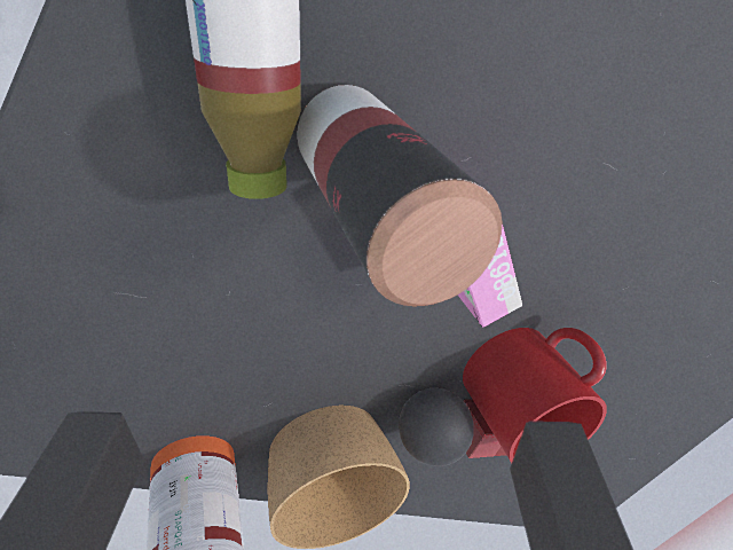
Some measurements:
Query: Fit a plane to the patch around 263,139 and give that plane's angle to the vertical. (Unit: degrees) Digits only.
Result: 67
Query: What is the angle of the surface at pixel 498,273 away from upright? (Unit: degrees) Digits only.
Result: 90
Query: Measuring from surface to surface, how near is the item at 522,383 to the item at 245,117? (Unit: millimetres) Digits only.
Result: 254
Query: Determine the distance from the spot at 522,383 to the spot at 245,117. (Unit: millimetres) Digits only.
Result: 300
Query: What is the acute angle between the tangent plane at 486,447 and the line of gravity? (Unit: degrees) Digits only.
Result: 90
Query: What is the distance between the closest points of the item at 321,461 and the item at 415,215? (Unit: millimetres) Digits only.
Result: 207
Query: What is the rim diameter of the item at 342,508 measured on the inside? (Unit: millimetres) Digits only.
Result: 114
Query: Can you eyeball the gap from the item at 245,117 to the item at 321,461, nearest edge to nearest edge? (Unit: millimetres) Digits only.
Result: 217
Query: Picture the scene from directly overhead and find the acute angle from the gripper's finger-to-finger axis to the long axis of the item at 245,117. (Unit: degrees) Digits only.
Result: 87
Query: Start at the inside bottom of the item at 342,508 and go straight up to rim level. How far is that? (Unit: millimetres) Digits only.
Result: 63
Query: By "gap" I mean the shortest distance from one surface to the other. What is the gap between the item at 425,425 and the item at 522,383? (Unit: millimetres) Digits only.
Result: 10
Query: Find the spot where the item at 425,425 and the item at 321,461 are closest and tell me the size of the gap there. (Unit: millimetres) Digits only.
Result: 10
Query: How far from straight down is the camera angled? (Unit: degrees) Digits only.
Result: 40
